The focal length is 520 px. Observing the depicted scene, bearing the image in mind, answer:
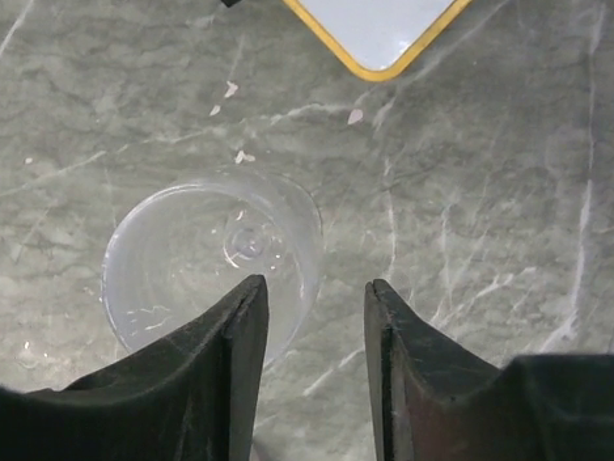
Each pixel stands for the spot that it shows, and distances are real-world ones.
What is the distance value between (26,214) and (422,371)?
0.312 m

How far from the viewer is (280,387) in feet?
1.088

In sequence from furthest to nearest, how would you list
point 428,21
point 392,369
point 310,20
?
point 310,20
point 428,21
point 392,369

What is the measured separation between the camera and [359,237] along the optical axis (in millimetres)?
322

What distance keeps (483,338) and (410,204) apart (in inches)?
3.90

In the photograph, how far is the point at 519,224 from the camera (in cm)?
31.9

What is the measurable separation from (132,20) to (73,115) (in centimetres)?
6.8

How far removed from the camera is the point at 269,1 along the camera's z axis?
0.309 meters

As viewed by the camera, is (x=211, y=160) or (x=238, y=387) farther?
(x=211, y=160)

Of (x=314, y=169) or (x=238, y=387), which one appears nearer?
(x=238, y=387)

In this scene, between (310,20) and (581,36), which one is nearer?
(310,20)

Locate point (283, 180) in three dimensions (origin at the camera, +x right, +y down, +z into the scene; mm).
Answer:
(-14, -31, 319)

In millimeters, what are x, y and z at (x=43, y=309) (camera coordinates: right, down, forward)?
(-164, 49, 330)

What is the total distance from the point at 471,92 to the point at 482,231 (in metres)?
0.087

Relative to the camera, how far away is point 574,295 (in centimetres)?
32.3

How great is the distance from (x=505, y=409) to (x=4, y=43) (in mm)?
360

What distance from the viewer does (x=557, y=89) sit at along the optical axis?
1.020 feet

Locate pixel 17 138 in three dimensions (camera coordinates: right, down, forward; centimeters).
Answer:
(-17.6, -5.6, 32.0)

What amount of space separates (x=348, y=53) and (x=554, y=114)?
13.7 centimetres

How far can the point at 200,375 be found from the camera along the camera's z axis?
8.1cm

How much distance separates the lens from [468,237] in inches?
12.62

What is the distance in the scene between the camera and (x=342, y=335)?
328 mm

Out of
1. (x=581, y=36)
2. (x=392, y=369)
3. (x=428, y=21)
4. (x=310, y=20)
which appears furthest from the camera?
(x=581, y=36)
